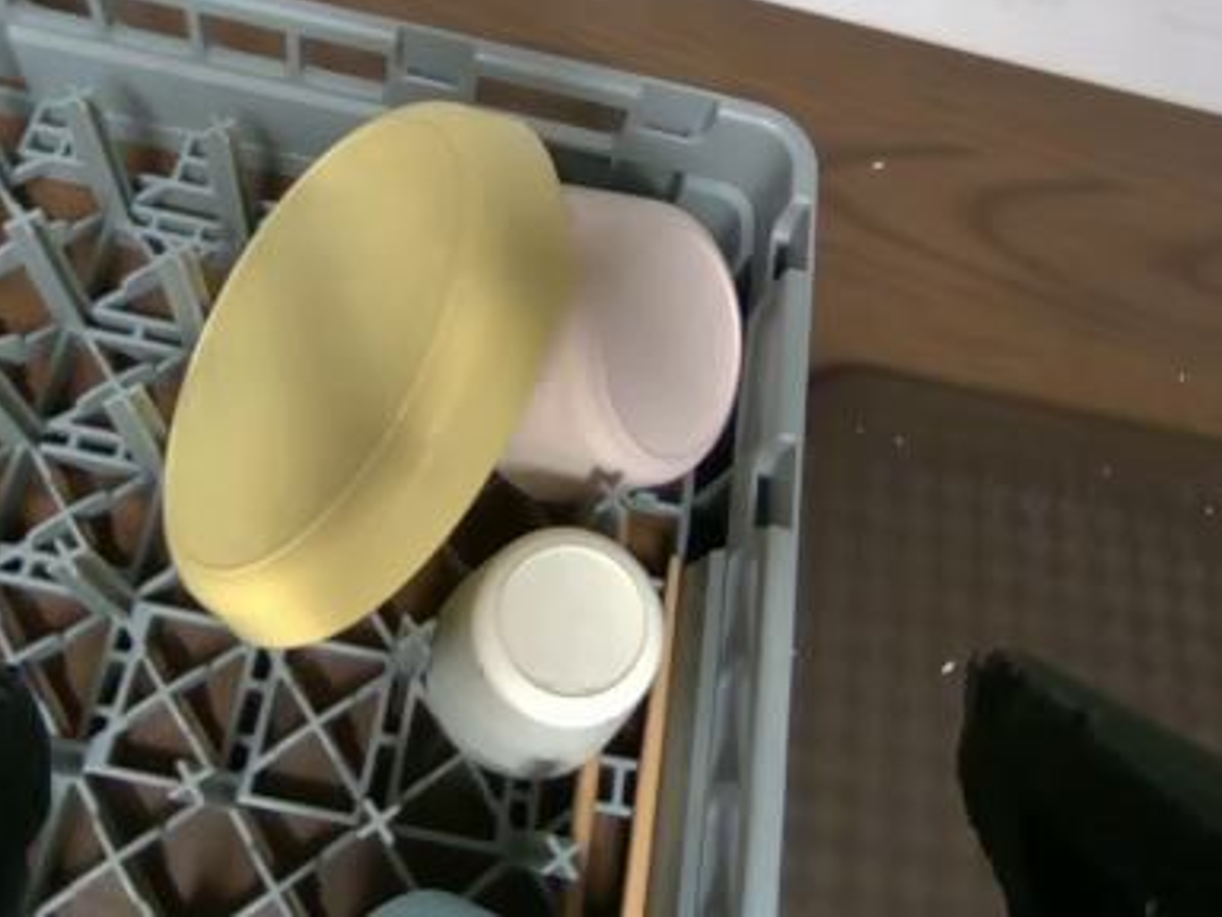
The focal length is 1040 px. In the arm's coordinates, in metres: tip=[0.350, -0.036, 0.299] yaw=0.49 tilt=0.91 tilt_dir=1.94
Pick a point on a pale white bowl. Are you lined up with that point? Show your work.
Pale white bowl: pixel (641, 339)
Going straight down, the gripper lands at: (357, 804)
Offset right in the image ≈ 0.082 m
Offset up in the image ≈ 0.140 m
Image right, in the arm's axes = (cos(yaw), sin(yaw)) = (cos(0.49), sin(0.49)) = (0.882, 0.471)
Image up, in the arm's axes = (-sin(yaw), cos(yaw)) = (-0.471, 0.882)
Move = offset right * image right + offset up * image up = 0.082 * (0.882, 0.471) + 0.140 * (-0.471, 0.882) = (0.006, 0.162) m
Goal = tip + move = (0.350, -0.036) + (0.006, 0.162) = (0.356, 0.126) m
Distance to move = sqrt(0.006^2 + 0.162^2) = 0.162 m
Lined up (within 0.02 m)? 0.162 >= 0.02, so no
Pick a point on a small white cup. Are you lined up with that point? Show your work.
Small white cup: pixel (555, 638)
Going straight down, the gripper lands at: (357, 804)
Offset right in the image ≈ 0.049 m
Offset up in the image ≈ 0.042 m
Image right, in the arm's axes = (cos(yaw), sin(yaw)) = (cos(0.49), sin(0.49)) = (0.882, 0.471)
Image up, in the arm's axes = (-sin(yaw), cos(yaw)) = (-0.471, 0.882)
Move = offset right * image right + offset up * image up = 0.049 * (0.882, 0.471) + 0.042 * (-0.471, 0.882) = (0.023, 0.060) m
Goal = tip + move = (0.350, -0.036) + (0.023, 0.060) = (0.373, 0.024) m
Distance to move = sqrt(0.023^2 + 0.060^2) = 0.064 m
Lined up (within 0.02 m)? 0.064 >= 0.02, so no
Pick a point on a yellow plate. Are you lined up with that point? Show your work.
Yellow plate: pixel (361, 361)
Going straight down, the gripper lands at: (357, 804)
Offset right in the image ≈ -0.011 m
Offset up in the image ≈ 0.109 m
Image right, in the arm's axes = (cos(yaw), sin(yaw)) = (cos(0.49), sin(0.49)) = (0.882, 0.471)
Image up, in the arm's axes = (-sin(yaw), cos(yaw)) = (-0.471, 0.882)
Move = offset right * image right + offset up * image up = -0.011 * (0.882, 0.471) + 0.109 * (-0.471, 0.882) = (-0.061, 0.091) m
Goal = tip + move = (0.350, -0.036) + (-0.061, 0.091) = (0.289, 0.055) m
Distance to move = sqrt((-0.061)^2 + 0.091^2) = 0.110 m
Lined up (within 0.02 m)? 0.110 >= 0.02, so no
